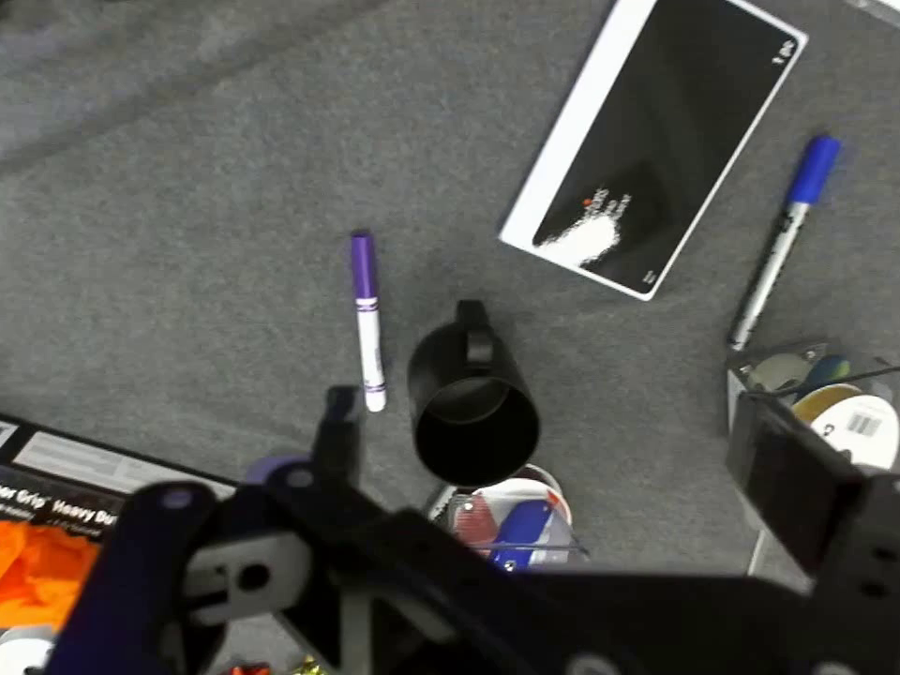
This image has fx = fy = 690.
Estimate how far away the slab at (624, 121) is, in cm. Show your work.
Actual size ≈ 12.4 cm
Edges: (569, 94), (726, 173)
Size in pixels = √((726 − 569)² + (173 − 94)²) = 176 px
Depth = focal length × actual size / size in pixels = 690 × 12.4 / 176 = 48.6 cm
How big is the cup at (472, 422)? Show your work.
Actual size ≈ 11.8 cm
Edges: (430, 332), (500, 481)
Size in pixels = √((500 − 430)² + (481 − 332)²) = 165 px
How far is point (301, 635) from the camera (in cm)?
11.1
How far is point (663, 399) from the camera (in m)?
0.565
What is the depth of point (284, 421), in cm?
55.6
